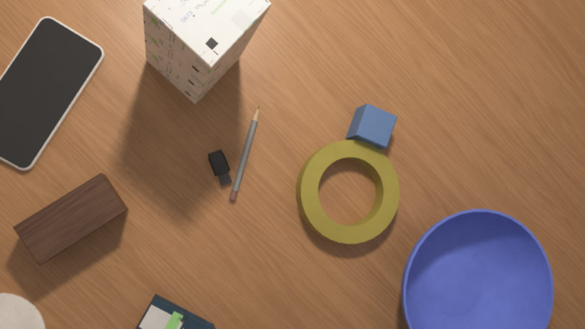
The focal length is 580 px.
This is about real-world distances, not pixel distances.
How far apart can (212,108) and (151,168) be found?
0.091 m

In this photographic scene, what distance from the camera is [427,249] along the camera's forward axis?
66.6 centimetres

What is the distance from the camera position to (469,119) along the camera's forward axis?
70.1 centimetres

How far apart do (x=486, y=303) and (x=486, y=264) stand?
0.047 metres

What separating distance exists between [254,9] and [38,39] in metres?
0.260

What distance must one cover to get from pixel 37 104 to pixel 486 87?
0.510 m

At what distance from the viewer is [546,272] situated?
2.130ft

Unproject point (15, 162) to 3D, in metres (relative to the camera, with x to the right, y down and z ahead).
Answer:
(-0.274, -0.002, 0.573)

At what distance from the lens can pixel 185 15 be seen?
0.444 m

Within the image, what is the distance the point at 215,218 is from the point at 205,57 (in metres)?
0.227

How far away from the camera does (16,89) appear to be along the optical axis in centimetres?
57.7

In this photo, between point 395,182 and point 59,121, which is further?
point 395,182

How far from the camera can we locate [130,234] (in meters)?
0.603

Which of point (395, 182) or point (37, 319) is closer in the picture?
point (37, 319)

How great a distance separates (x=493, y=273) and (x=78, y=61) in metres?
0.525

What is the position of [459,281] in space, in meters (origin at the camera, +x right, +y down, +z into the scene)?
(0.197, 0.137, 0.681)

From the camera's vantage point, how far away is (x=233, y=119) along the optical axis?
0.634 meters

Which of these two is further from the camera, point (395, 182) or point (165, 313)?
point (395, 182)

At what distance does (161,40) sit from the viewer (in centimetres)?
49.1

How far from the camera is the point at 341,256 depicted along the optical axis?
0.654 meters

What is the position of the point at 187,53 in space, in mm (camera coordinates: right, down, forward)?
(-84, -89, 462)
